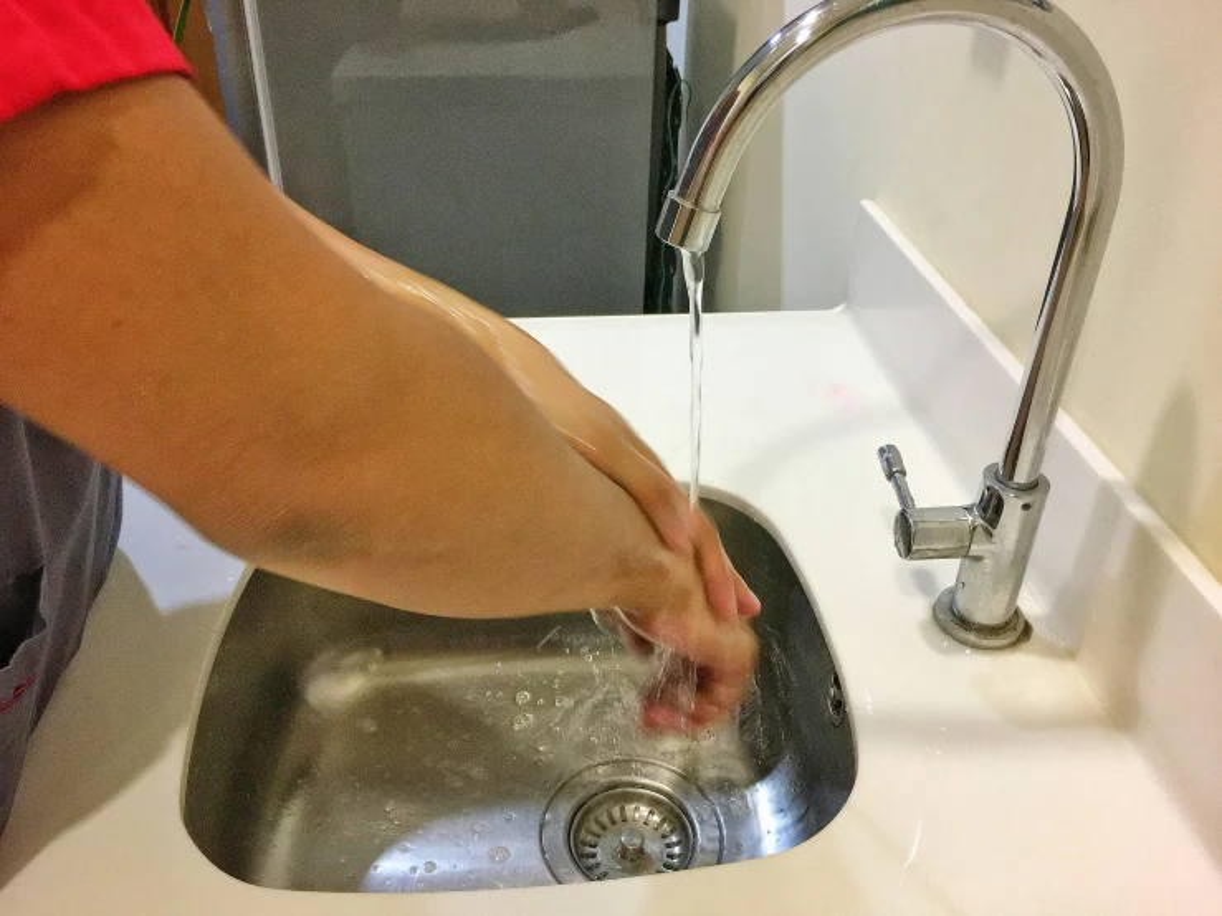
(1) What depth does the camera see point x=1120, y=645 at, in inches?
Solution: Approximately 28.7 in.
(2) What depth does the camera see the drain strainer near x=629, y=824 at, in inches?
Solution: Approximately 34.6 in.
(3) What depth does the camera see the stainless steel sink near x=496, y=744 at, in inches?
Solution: Approximately 35.6 in.
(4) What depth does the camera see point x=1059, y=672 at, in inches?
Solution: Approximately 29.8 in.
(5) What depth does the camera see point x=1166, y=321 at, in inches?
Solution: Approximately 27.8 in.
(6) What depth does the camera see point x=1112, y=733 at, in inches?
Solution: Approximately 28.6 in.
